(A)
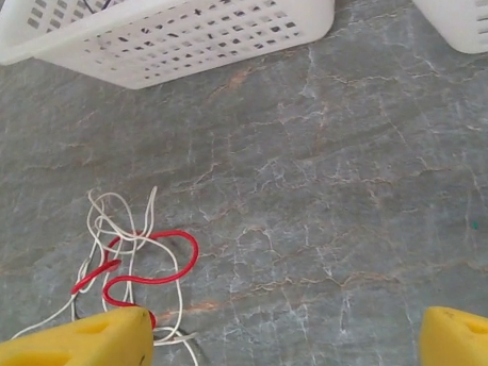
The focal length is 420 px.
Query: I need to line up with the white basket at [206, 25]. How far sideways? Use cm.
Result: Looks like 4.9 cm left.
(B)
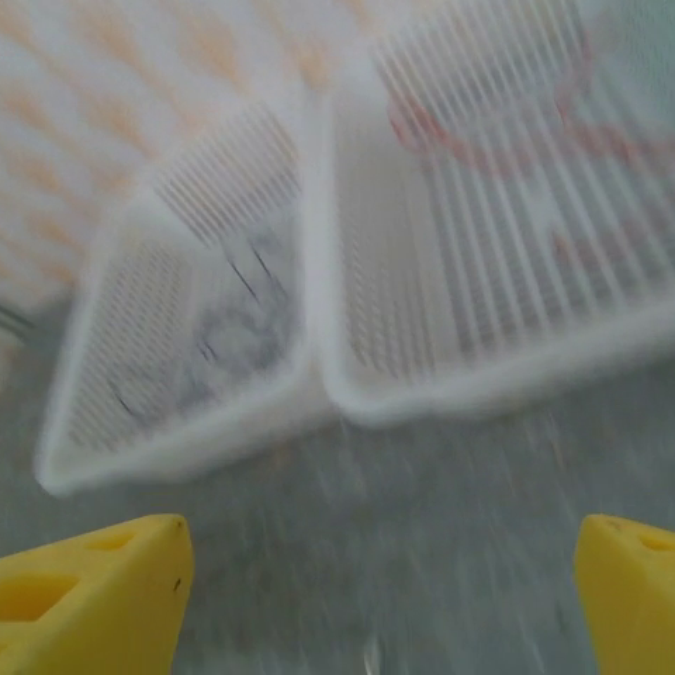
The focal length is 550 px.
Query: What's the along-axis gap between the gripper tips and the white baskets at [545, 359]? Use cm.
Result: 13.8 cm.
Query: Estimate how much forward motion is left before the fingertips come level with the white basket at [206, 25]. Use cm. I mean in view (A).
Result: Around 20.4 cm to go.
